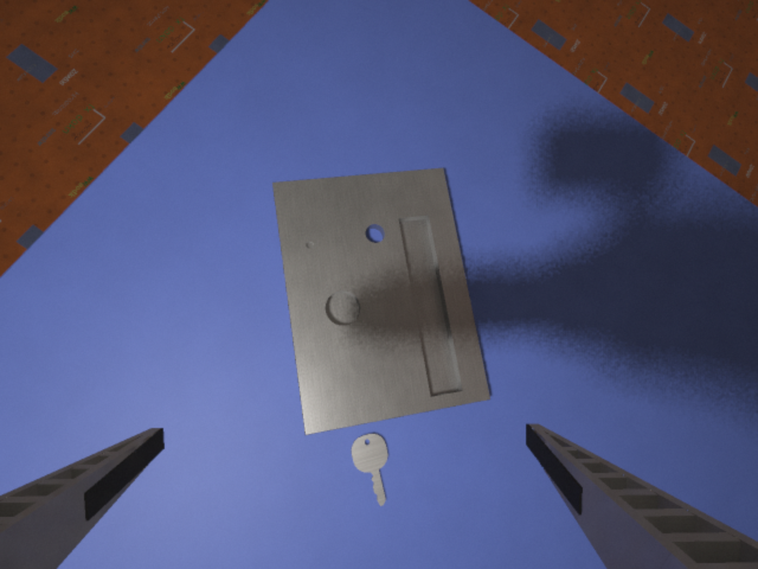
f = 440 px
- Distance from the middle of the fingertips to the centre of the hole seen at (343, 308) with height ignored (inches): 3 inches
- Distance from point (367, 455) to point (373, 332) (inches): 3 inches
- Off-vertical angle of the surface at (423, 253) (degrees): 90 degrees
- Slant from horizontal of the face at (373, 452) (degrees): 0 degrees
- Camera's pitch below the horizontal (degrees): 75 degrees
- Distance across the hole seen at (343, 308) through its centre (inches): 1 inch
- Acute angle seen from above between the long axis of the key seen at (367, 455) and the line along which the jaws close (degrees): 77 degrees
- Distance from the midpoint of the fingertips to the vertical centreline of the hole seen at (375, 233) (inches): 5 inches
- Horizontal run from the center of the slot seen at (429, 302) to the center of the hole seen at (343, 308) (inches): 3 inches
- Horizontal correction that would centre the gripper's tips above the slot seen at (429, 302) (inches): 4 inches
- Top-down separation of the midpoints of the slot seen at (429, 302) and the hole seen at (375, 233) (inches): 3 inches
